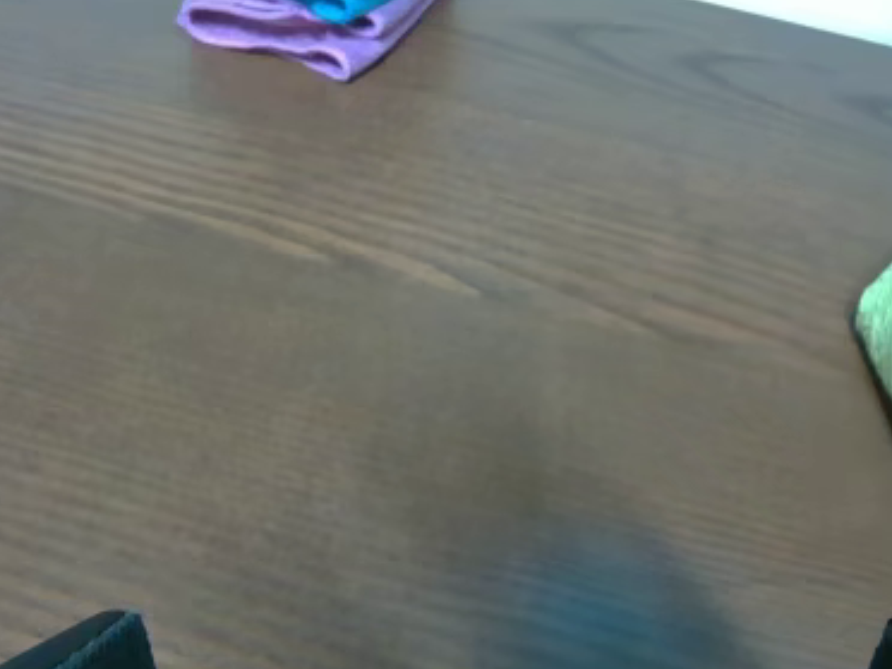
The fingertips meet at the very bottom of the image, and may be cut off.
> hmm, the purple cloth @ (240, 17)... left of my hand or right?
left
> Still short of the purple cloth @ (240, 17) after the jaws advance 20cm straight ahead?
yes
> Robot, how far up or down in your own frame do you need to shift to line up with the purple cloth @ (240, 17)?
up by 6.4cm
